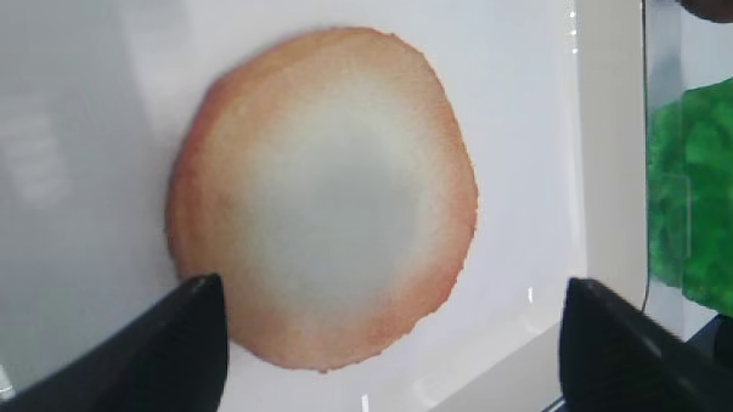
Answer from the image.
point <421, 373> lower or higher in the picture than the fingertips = Lower.
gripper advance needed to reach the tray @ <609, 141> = 127 millimeters.
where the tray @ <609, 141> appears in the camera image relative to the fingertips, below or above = Above.
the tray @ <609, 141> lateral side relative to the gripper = Right.
